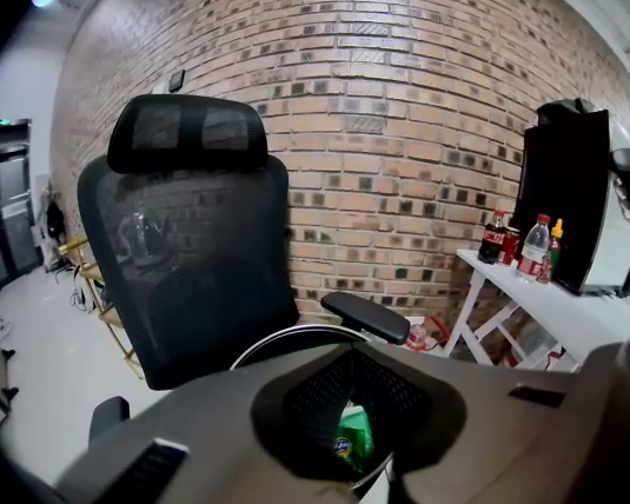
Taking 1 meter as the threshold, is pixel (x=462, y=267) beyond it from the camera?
no

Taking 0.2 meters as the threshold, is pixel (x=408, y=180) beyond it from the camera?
yes

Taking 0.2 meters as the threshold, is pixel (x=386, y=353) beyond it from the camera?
no

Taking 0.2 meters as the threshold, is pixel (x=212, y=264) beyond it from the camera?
yes

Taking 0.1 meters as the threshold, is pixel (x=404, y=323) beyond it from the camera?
yes

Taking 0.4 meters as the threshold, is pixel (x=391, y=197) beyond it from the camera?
yes

